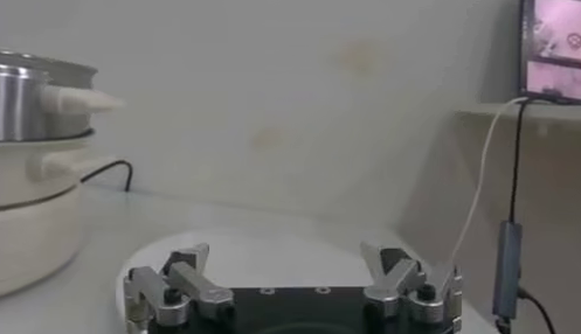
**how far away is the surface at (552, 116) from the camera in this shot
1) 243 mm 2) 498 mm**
2)

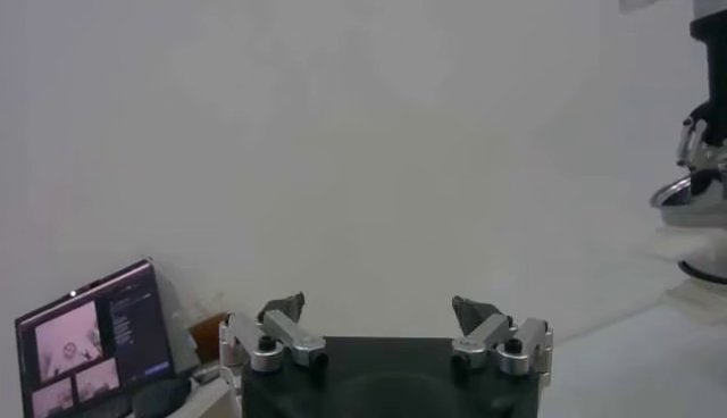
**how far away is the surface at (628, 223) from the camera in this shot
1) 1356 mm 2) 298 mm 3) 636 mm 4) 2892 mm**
3)

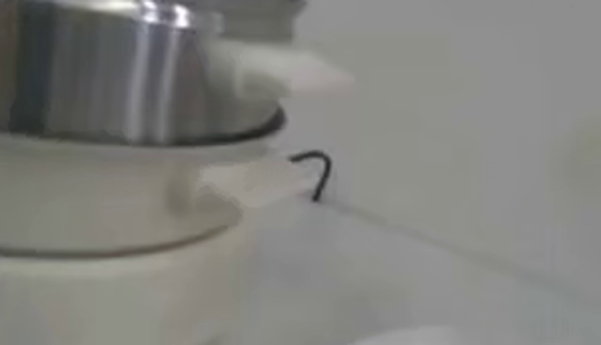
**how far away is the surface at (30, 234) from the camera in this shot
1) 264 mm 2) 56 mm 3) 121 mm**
1)

